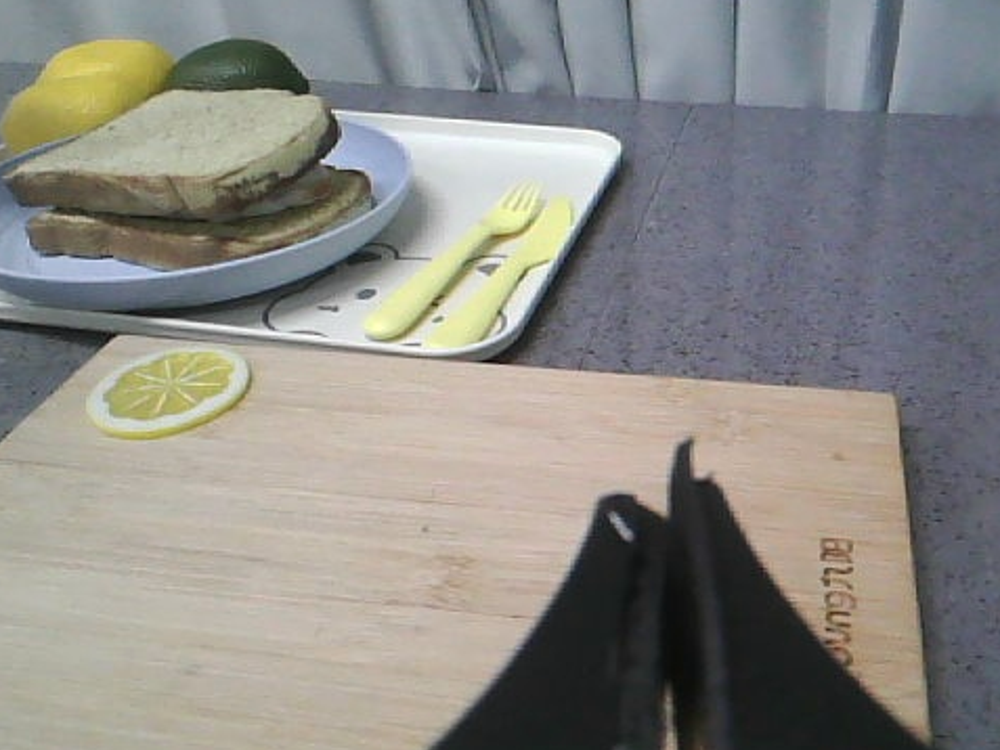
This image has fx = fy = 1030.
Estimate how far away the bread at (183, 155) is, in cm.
54.9
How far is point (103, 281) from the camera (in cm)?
46.3
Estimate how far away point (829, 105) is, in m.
0.752
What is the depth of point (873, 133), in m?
0.702
